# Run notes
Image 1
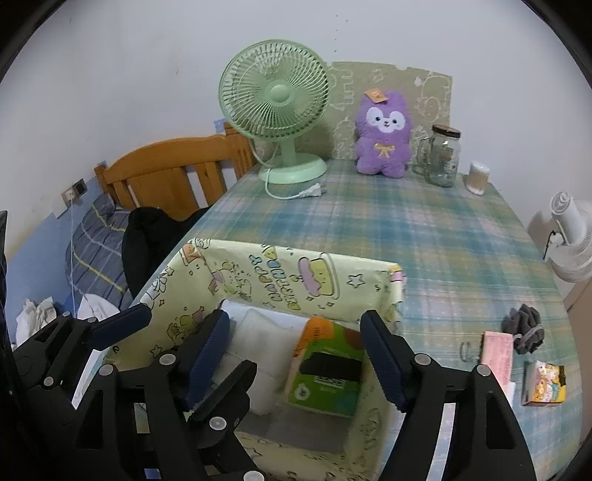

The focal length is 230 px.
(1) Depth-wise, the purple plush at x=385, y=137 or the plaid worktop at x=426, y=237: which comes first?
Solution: the plaid worktop
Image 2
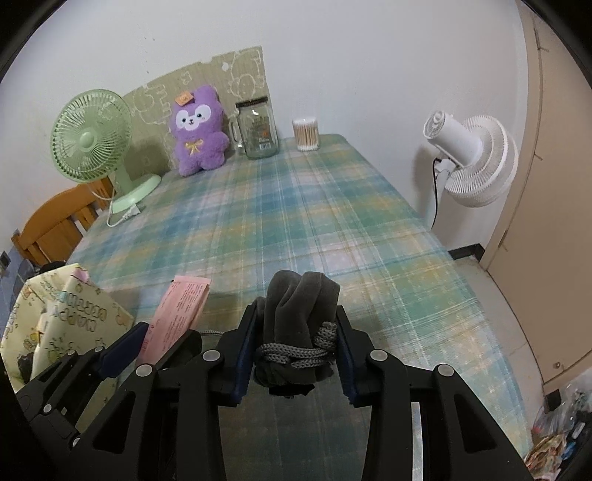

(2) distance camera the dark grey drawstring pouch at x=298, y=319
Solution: 9.2cm
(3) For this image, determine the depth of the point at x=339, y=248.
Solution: 24.2cm
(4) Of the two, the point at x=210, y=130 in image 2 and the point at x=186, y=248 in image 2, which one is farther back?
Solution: the point at x=210, y=130 in image 2
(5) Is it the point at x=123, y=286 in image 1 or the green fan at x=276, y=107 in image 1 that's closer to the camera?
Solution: the green fan at x=276, y=107 in image 1
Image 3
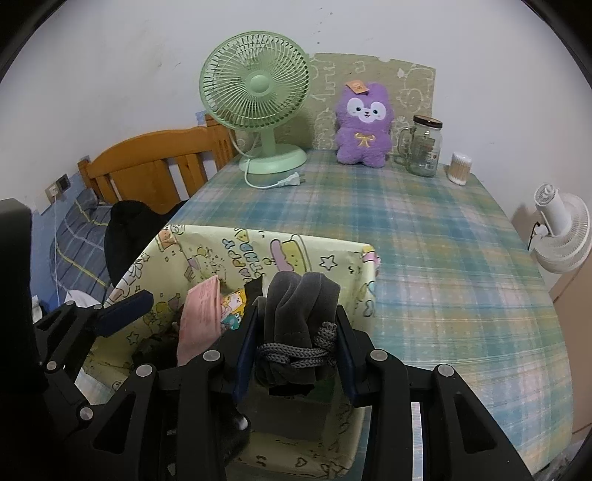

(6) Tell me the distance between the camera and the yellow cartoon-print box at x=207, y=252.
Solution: 20.3cm
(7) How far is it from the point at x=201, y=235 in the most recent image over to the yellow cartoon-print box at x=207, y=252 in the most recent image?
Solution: 2.0cm
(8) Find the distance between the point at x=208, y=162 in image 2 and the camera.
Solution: 46.8cm
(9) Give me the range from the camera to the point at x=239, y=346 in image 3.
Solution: 8.2cm
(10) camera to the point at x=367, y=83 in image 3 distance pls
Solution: 42.2cm
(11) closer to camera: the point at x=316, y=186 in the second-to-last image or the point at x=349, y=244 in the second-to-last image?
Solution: the point at x=349, y=244 in the second-to-last image
